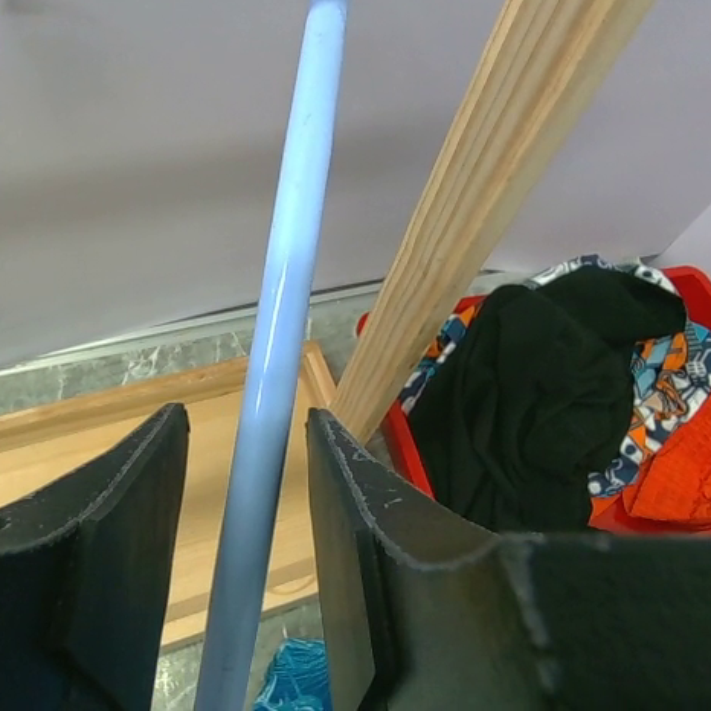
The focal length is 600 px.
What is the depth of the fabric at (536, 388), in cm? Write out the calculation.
True size ~ 18.7 cm
Edge pixels: (455, 349), (625, 432)
Apparent size = sqrt((625 - 455)**2 + (432 - 349)**2) = 189 px
Distance from the camera = focal length * true size / apparent size = 600 * 18.7 / 189 = 59.4 cm
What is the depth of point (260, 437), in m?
0.13
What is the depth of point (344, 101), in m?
0.49
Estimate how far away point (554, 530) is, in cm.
52.7
